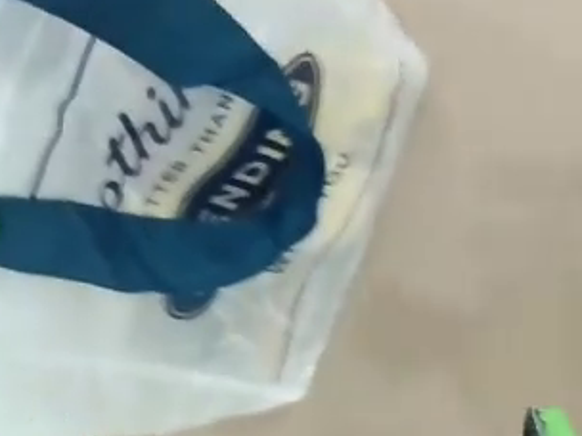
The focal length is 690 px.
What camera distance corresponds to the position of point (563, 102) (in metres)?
0.428

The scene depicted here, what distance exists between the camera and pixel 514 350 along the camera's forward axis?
427mm

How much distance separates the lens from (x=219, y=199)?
328mm

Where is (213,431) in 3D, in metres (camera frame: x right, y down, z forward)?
(-0.055, 0.153, 0.480)

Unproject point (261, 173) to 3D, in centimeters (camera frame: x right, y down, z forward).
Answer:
(-1.4, -2.1, 32.9)

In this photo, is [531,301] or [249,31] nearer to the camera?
[249,31]

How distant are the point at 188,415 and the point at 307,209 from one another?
0.151 m

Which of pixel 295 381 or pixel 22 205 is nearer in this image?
pixel 22 205

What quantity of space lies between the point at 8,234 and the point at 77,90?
0.215 ft

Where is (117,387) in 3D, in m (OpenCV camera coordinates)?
(-0.093, 0.090, 0.358)

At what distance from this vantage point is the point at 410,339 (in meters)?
0.447

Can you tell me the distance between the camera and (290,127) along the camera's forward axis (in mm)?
310

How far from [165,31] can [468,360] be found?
0.292m

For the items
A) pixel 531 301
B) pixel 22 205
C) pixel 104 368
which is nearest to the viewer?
pixel 22 205

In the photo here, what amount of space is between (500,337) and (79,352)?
0.855 ft

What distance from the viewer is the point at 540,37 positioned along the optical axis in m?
0.434

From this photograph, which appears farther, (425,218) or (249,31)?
(425,218)

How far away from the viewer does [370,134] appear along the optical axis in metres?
0.418

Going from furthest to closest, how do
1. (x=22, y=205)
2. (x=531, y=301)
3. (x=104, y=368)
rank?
1. (x=531, y=301)
2. (x=104, y=368)
3. (x=22, y=205)

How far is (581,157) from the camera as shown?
1.389 ft

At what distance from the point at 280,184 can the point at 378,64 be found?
0.110 m

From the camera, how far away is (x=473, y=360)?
43.4cm
